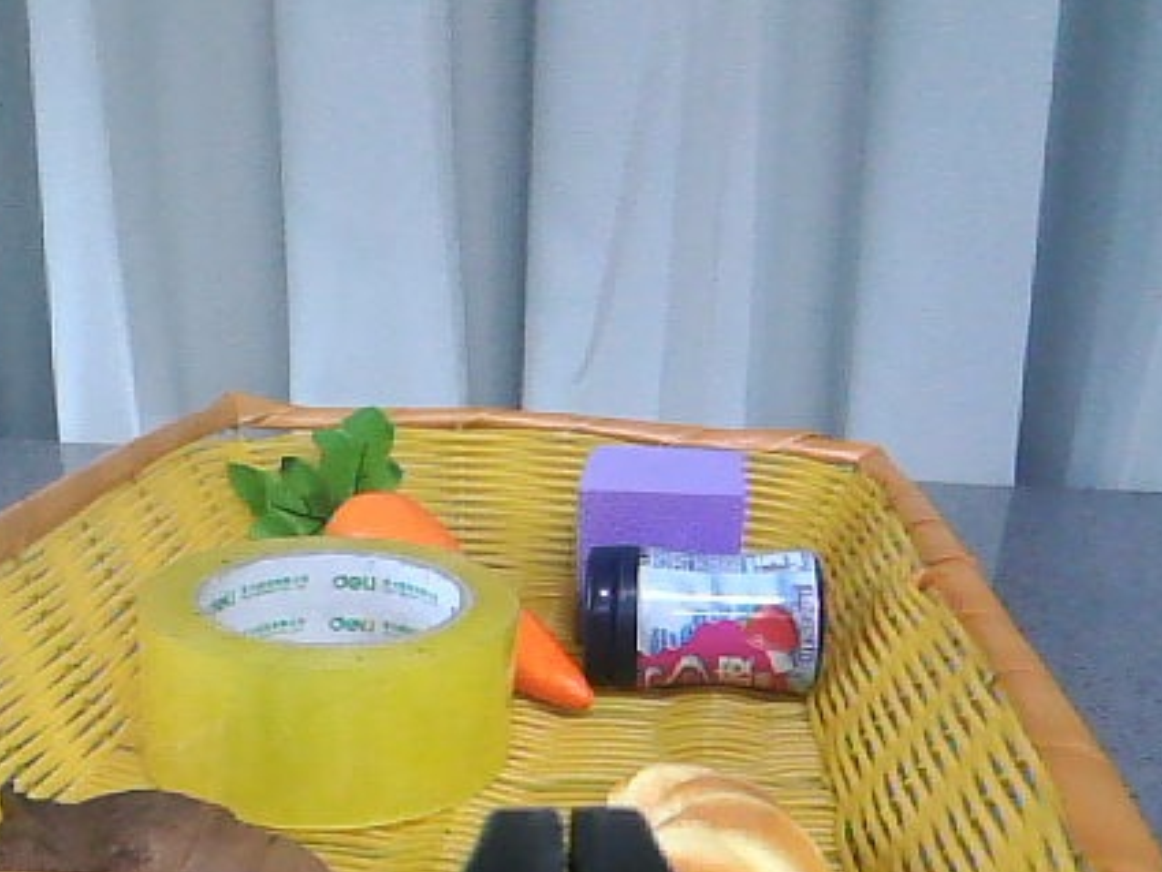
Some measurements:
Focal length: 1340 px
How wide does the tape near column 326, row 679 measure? 10.2cm
